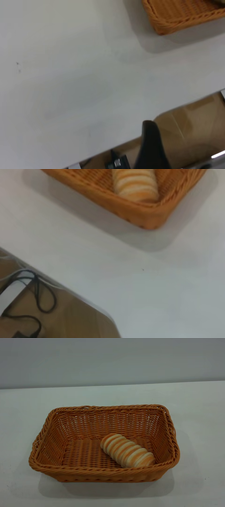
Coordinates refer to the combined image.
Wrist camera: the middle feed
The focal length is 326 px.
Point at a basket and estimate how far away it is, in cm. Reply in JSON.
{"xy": [146, 208], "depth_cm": 41.1}
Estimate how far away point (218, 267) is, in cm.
47.8
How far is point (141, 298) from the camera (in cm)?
45.8
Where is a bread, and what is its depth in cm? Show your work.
Location: (132, 177)
Opposite edges: (113, 182), (157, 182)
Size in the image = 157 - 113 = 44 px
True size ≈ 6.6 cm
Distance from the camera = focal length * true size / size in the image = 326 * 6.6 / 44 = 48.9 cm
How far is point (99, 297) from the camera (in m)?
0.461
